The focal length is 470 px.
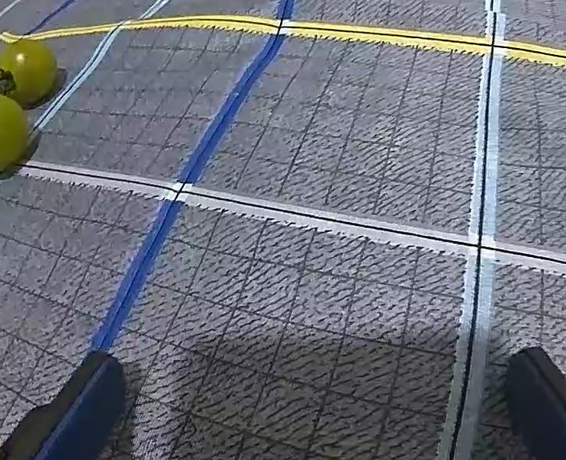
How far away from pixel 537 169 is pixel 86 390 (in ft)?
0.508

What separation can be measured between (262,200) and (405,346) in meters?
0.068

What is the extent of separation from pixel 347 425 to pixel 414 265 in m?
0.050

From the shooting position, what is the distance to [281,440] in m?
0.109

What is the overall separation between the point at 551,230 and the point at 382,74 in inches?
3.96

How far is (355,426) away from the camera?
0.108 metres

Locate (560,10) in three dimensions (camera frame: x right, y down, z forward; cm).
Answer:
(15.9, -12.8, 21.6)

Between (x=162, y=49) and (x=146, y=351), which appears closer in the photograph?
(x=146, y=351)

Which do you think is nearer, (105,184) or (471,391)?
(471,391)

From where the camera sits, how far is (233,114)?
18.8 cm

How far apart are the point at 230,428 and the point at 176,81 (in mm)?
159

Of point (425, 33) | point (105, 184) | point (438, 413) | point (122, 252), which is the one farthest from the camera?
point (425, 33)

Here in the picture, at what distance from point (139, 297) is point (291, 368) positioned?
0.053m

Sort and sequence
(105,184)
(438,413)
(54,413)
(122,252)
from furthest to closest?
(105,184)
(122,252)
(438,413)
(54,413)

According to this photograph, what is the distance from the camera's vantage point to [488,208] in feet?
0.464

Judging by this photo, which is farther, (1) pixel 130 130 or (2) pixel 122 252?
(1) pixel 130 130

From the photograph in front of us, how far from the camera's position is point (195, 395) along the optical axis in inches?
4.69

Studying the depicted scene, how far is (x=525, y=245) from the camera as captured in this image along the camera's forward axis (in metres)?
0.131

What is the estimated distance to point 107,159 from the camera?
0.184 m

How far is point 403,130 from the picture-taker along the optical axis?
16.8 cm

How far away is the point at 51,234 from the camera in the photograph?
0.163 m

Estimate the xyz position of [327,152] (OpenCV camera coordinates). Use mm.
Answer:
(16, -28, 167)

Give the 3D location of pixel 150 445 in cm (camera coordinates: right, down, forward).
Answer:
(-3.6, 5.7, 11.2)
